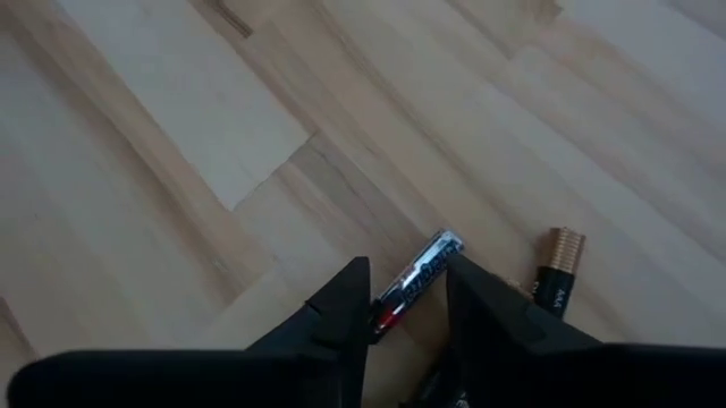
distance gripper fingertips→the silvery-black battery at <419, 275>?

10 millimetres

